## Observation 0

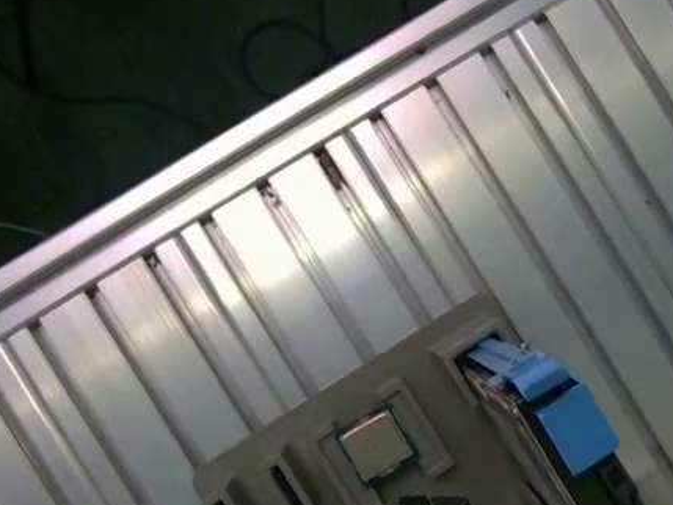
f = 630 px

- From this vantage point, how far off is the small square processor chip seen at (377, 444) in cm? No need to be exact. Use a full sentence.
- From the lens, the small square processor chip seen at (377, 444) is about 35 cm away.
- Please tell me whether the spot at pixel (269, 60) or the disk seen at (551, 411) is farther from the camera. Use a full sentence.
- Measured from the camera, the farther of the spot at pixel (269, 60) and the disk seen at (551, 411) is the spot at pixel (269, 60).
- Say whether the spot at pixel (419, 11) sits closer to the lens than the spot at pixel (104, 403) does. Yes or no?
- No.
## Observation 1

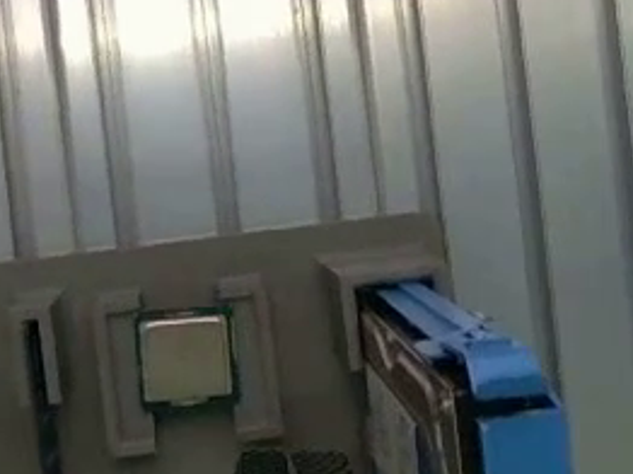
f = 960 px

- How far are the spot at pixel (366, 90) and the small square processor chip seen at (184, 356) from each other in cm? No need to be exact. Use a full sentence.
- As the crow flies, the spot at pixel (366, 90) to the small square processor chip seen at (184, 356) is 12 cm.
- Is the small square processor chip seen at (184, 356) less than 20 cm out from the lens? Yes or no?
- No.
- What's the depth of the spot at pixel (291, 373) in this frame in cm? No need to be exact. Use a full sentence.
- In this image, the depth of the spot at pixel (291, 373) is roughly 38 cm.
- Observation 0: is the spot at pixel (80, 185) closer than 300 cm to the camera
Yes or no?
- Yes.
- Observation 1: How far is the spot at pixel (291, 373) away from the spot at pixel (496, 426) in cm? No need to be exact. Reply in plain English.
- Straight-line distance, the spot at pixel (291, 373) to the spot at pixel (496, 426): 16 cm.
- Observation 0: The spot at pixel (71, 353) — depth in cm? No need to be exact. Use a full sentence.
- From where the picture was taken, the spot at pixel (71, 353) is about 38 cm away.
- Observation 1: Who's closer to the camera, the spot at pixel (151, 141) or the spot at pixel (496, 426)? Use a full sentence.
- Comparing the spot at pixel (151, 141) and the spot at pixel (496, 426), the smaller distance from the camera belongs to the spot at pixel (496, 426).
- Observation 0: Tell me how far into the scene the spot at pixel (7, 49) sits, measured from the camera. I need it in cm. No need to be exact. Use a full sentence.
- Relative to the camera, the spot at pixel (7, 49) sits at a depth of 127 cm.
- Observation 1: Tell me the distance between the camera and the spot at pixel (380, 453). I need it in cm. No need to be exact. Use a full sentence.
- The camera sees the spot at pixel (380, 453) at a depth of 34 cm.
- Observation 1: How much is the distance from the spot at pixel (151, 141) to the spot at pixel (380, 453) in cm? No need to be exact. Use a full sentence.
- The direct distance between the spot at pixel (151, 141) and the spot at pixel (380, 453) works out to 14 cm.
